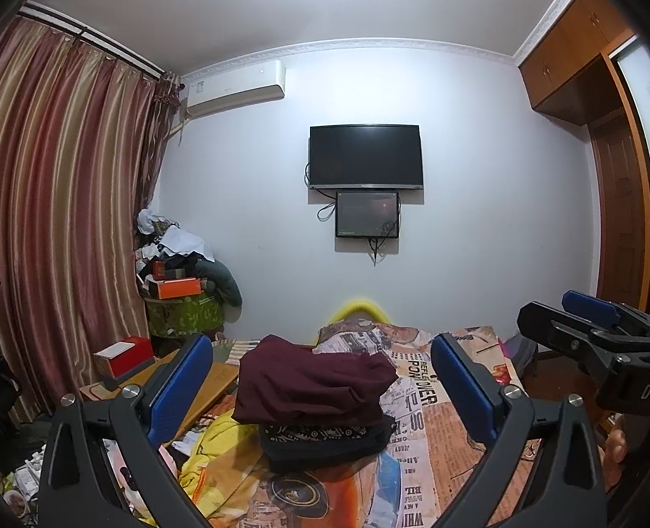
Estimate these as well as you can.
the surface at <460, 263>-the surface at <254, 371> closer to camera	the surface at <254, 371>
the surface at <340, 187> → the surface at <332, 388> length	1.40 m
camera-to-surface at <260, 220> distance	1.79 m
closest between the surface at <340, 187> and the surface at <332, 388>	the surface at <332, 388>
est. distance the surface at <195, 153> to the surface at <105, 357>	1.69 m
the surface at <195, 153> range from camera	1.83 m
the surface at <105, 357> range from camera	0.75 m
